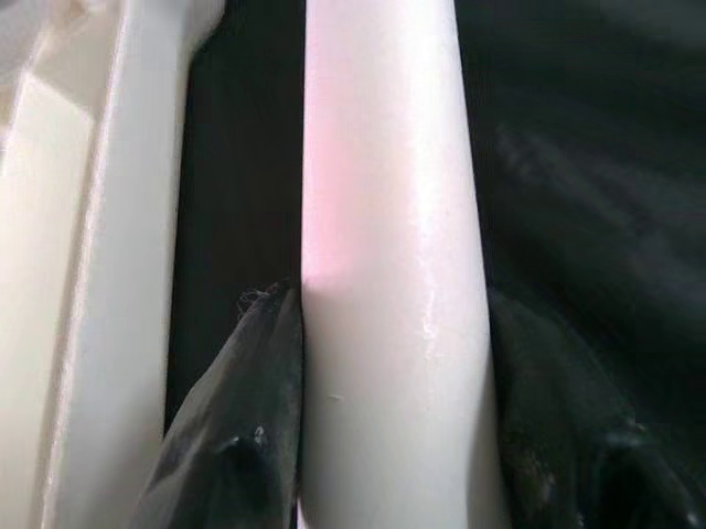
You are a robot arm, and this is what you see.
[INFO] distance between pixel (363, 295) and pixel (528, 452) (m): 0.034
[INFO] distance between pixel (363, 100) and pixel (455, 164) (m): 0.021
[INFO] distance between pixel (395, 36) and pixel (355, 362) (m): 0.063
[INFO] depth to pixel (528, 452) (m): 0.064
